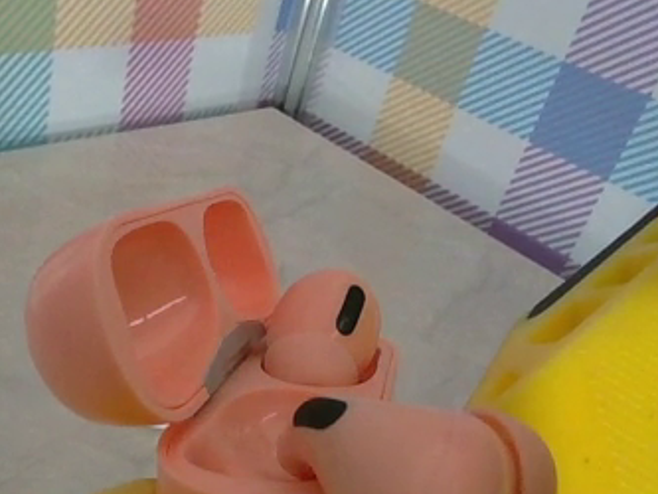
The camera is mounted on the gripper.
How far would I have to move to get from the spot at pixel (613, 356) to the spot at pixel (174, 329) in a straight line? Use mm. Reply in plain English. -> Taking depth into account, the spot at pixel (613, 356) and the spot at pixel (174, 329) are 51 mm apart.
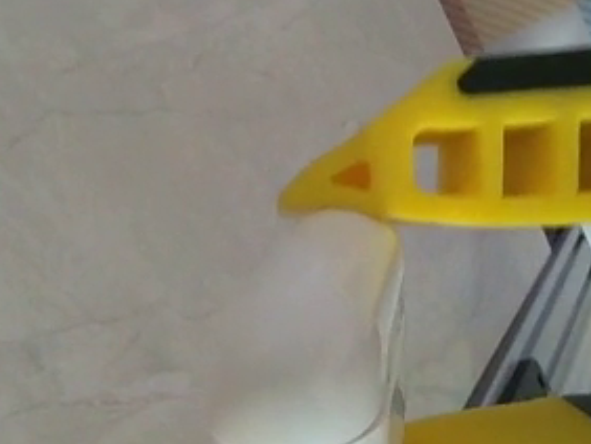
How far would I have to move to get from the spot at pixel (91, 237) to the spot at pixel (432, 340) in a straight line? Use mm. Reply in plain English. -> Taking depth into account, the spot at pixel (91, 237) and the spot at pixel (432, 340) are 240 mm apart.
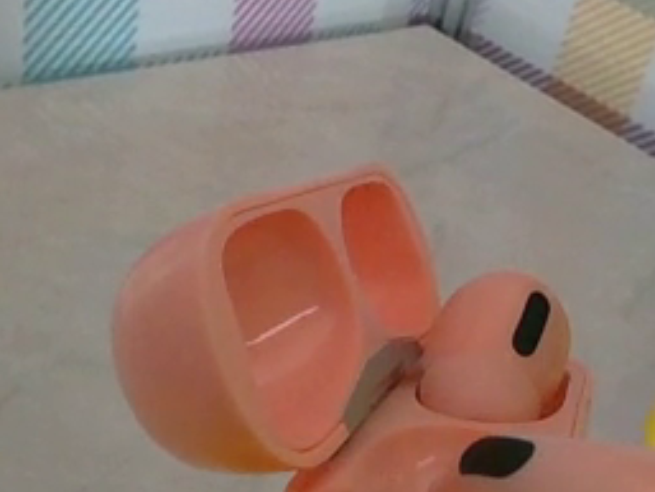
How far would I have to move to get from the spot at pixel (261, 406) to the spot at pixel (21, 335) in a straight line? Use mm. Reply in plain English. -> Taking depth into account, the spot at pixel (261, 406) and the spot at pixel (21, 335) are 419 mm apart.
